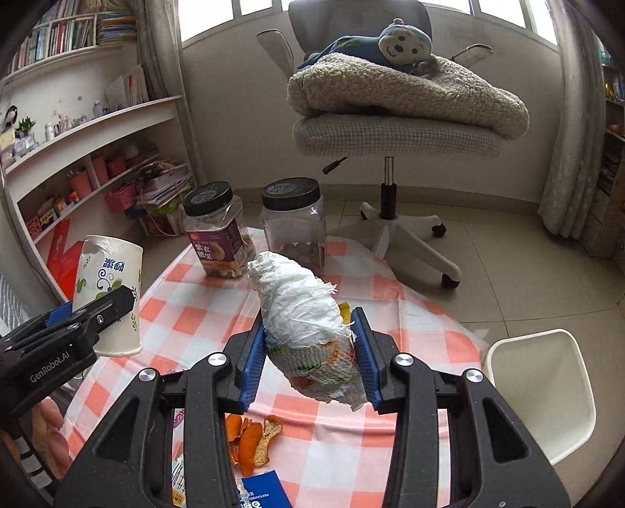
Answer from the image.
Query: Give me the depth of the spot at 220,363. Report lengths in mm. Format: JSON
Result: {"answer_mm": 72}
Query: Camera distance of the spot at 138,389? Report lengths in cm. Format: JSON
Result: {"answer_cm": 5.3}
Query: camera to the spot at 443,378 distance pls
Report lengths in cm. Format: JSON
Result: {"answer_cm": 6.9}
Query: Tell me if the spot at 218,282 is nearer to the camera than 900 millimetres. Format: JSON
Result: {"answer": true}
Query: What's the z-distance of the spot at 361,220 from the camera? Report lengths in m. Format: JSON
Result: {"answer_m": 1.097}
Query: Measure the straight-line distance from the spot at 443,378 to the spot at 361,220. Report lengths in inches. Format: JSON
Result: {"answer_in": 41.9}
